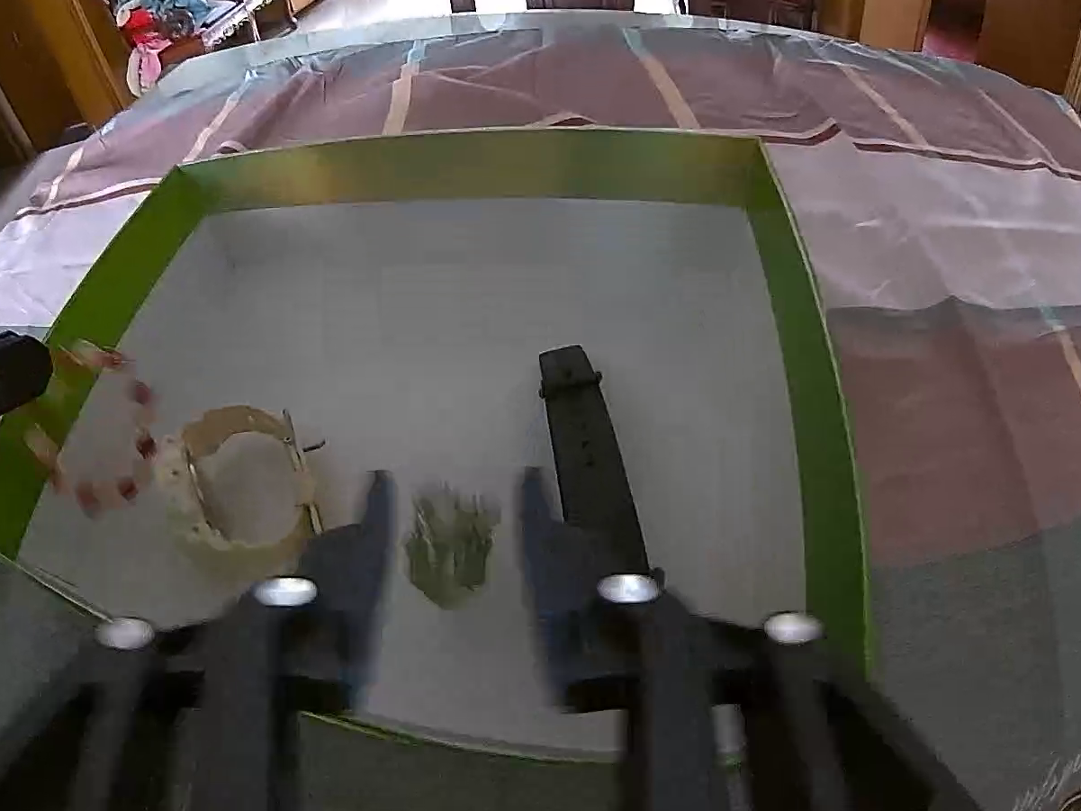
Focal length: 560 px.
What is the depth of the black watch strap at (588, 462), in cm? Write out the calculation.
Physical span ≈ 2.0 cm
Endpoints: (556, 471), (621, 454)
Span in pixels = √((621 - 556)² + (471 - 454)²) = 67 px
Distance = focal length · physical span / span in pixels = 560 · 2.0 / 67 = 16.7 cm
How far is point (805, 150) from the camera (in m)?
0.289
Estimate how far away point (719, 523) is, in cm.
14.6
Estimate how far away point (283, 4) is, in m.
3.041
